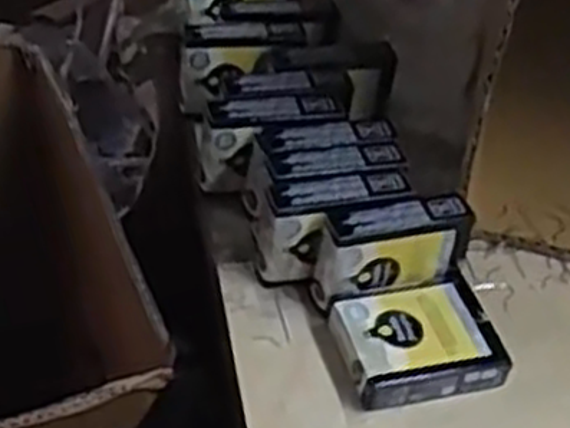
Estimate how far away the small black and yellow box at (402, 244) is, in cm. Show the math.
Opposite edges: (315, 266), (474, 223)
Real span ≈ 8.0 cm
Apparent span = √((474 − 315)² + (266 − 223)²) = 165 px
Focal length ≈ 1030 px
Depth = focal length × real span / apparent span = 1030 × 8.0 / 165 = 49.9 cm
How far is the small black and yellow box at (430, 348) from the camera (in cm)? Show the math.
Opposite edges: (343, 362), (493, 325)
Real span ≈ 7.3 cm
Apparent span = √((493 − 343)² + (362 − 325)²) = 154 px
Depth = focal length × real span / apparent span = 1030 × 7.3 / 154 = 48.8 cm
